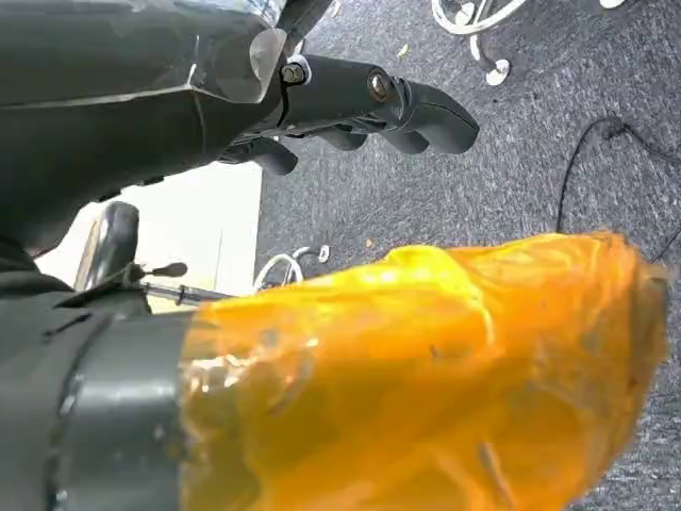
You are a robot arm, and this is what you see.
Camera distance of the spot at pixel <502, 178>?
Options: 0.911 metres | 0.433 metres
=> 0.433 metres
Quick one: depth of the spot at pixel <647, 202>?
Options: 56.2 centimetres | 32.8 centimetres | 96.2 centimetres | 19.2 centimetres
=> 32.8 centimetres
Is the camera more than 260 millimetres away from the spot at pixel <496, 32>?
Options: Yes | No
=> Yes
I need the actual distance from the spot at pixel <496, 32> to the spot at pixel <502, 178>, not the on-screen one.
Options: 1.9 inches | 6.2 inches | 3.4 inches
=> 6.2 inches
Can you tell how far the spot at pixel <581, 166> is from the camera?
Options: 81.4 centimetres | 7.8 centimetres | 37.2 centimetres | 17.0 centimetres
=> 37.2 centimetres
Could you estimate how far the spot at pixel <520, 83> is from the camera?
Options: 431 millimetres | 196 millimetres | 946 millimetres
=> 431 millimetres
